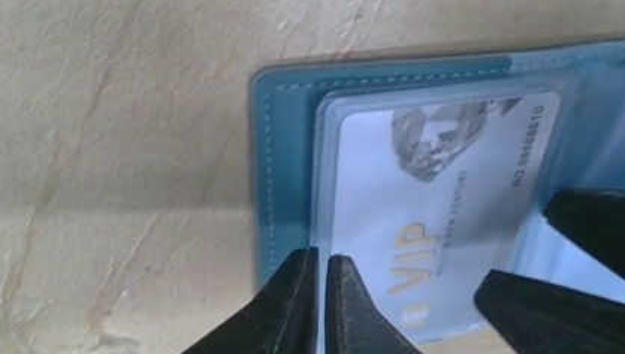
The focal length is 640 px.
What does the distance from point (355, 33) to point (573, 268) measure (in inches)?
4.31

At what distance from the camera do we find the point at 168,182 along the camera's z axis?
0.15 metres

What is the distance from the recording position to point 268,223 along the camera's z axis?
6.35 inches

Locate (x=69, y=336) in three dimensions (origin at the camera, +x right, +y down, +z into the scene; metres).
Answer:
(-0.064, 0.042, 0.175)

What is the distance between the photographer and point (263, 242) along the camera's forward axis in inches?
6.50

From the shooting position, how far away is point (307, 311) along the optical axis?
0.12 meters

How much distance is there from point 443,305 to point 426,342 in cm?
1.9

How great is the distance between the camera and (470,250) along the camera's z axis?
0.581ft

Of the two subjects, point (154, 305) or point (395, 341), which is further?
point (154, 305)

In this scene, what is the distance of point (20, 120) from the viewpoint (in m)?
0.13

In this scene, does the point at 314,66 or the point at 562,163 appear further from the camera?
the point at 562,163

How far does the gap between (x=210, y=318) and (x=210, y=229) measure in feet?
0.11

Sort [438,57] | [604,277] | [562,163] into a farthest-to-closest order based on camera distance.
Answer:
[604,277] > [562,163] > [438,57]

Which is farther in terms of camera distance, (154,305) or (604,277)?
(604,277)

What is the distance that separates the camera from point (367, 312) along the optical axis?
4.08 inches

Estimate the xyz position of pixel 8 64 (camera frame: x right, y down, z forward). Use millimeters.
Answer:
(-56, -21, 122)

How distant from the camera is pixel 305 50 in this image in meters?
0.13

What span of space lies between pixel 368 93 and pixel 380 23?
0.051ft

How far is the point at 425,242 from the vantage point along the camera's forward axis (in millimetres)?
170

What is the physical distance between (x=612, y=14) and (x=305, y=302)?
3.92 inches

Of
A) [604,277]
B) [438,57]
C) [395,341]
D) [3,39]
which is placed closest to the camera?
[395,341]

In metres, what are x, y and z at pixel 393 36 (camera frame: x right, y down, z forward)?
(0.018, -0.030, 0.137)

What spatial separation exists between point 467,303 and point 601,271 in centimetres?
4.6
